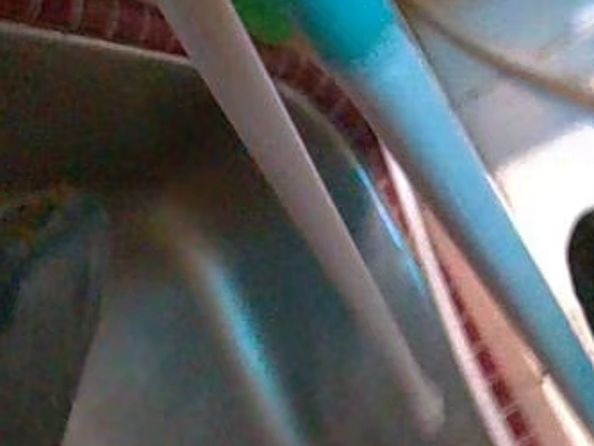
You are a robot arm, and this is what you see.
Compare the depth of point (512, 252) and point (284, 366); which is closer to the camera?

Point (512, 252) is closer to the camera.

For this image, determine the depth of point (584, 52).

Roughly 45.9 cm from the viewpoint.

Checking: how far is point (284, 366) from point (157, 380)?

approx 8.4 cm

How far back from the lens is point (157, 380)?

Somewhere near 43.4 cm.

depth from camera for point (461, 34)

Roughly 49.2 cm.

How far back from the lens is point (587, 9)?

It's about 45.6 cm away.

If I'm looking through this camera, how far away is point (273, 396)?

47.2 cm or so.

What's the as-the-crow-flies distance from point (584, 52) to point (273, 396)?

I'd say 29.5 cm.

